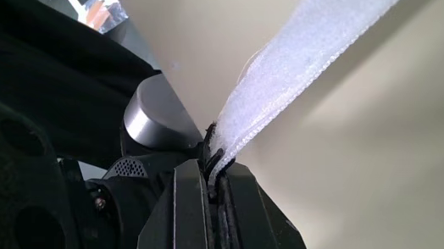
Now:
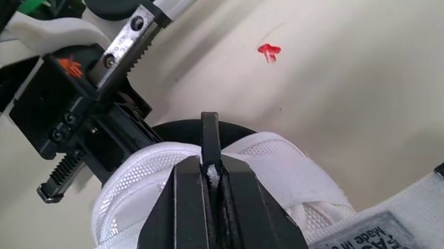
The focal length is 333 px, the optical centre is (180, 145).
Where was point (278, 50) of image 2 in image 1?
out of view
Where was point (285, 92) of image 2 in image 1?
out of view
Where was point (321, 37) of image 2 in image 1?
out of view
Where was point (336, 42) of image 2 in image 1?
out of view
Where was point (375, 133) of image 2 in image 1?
out of view
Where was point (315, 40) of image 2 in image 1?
out of view
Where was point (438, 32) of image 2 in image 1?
out of view
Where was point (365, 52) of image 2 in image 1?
out of view
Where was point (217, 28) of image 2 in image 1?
out of view
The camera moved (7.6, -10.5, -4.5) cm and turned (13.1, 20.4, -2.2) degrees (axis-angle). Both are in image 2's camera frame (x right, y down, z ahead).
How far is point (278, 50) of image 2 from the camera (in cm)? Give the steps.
Match in image 1: out of view, so can't triangulate
Estimated depth ≈ 18.2 cm
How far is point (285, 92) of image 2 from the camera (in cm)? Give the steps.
Match in image 1: out of view, so can't triangulate
Estimated depth ≈ 17.3 cm
